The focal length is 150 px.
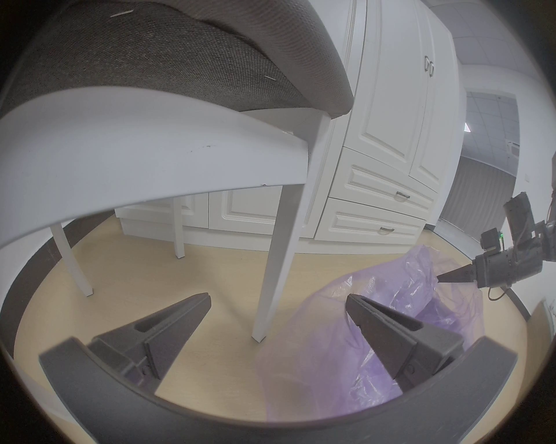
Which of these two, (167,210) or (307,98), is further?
(167,210)

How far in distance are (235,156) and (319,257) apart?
0.63 m

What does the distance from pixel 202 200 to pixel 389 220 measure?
2.629 ft

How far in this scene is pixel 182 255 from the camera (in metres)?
0.45

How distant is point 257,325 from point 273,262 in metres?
0.17

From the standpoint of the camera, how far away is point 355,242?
648mm

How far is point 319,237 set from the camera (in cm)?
59.2

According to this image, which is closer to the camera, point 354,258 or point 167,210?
point 167,210

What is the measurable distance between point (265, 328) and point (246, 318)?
0.334ft

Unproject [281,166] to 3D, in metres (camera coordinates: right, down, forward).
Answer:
(0.002, -0.039, 0.100)

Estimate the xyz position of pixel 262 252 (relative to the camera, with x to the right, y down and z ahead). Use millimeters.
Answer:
(-60, 120, 586)

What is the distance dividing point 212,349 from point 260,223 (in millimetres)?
395

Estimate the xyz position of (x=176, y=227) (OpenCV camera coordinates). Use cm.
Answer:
(-30.6, 1.3, 40.0)

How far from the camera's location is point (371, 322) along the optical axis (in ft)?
0.20

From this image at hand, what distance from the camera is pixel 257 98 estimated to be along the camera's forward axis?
0.356ft

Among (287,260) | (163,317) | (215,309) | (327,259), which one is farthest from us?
(327,259)

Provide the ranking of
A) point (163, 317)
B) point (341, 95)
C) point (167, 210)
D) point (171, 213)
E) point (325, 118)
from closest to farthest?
point (163, 317)
point (341, 95)
point (325, 118)
point (171, 213)
point (167, 210)

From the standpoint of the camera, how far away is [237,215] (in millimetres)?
497

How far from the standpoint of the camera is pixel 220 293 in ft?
1.23

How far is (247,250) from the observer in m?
0.57

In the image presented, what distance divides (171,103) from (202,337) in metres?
0.39

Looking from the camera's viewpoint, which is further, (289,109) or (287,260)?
(287,260)

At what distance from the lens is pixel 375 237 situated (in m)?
0.65
